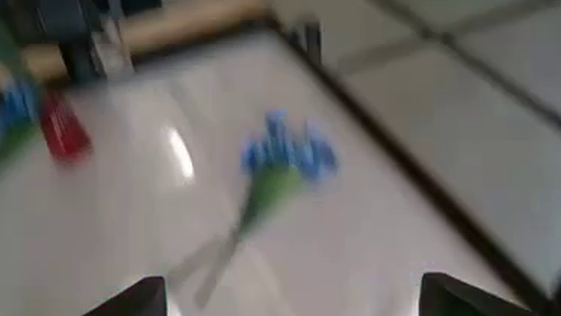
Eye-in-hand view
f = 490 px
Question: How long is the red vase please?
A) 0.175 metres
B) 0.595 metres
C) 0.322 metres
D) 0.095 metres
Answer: D

